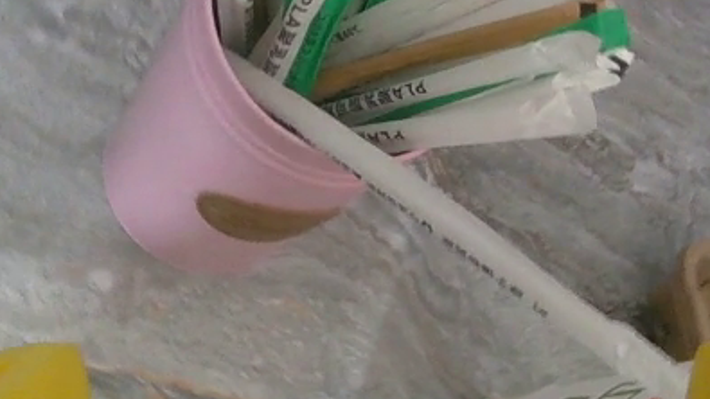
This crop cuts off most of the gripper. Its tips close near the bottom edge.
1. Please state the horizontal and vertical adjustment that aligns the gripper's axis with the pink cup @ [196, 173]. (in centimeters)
left by 6.9 cm; down by 5.8 cm
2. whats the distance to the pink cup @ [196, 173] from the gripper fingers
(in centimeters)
18.0 cm
